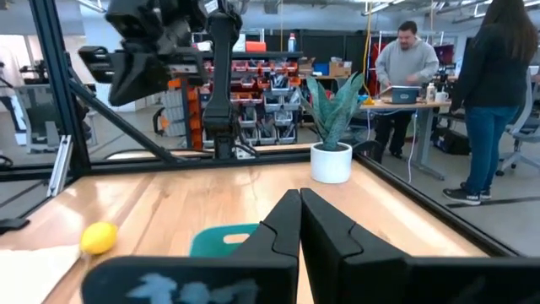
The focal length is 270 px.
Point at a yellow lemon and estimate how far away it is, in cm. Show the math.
Pixel: (98, 239)
Endpoints: (96, 254), (100, 222)
Apparent span = √((100 - 96)² + (254 - 222)²) = 32 px
True span ≈ 4.1 cm
Distance from the camera = focal length · true span / apparent span = 270 · 4.1 / 32 = 34.6 cm
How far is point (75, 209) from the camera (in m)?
0.481
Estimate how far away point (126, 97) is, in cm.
36.1
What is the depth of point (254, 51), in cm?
188.5
